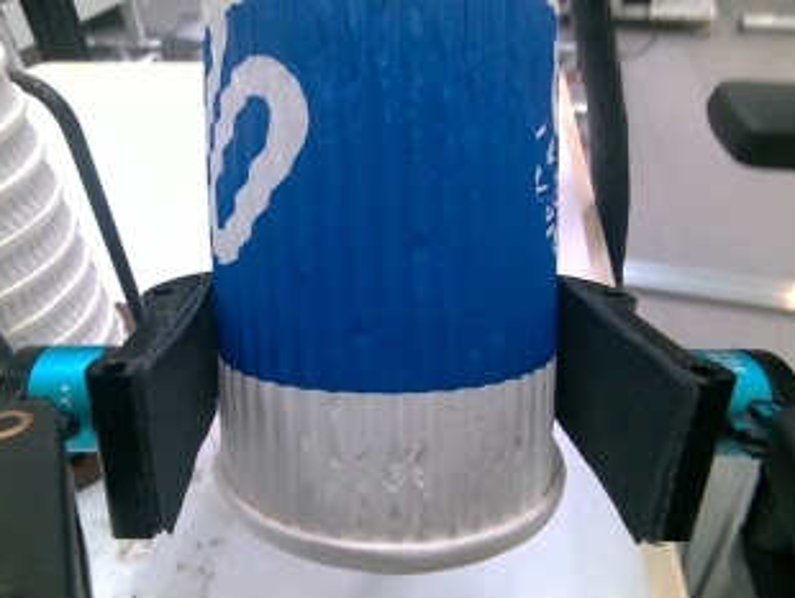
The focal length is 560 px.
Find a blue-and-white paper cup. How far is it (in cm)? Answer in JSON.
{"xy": [380, 98], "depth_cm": 7.3}
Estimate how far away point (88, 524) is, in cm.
20.2
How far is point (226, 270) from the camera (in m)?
0.089
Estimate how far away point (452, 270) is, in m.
0.078
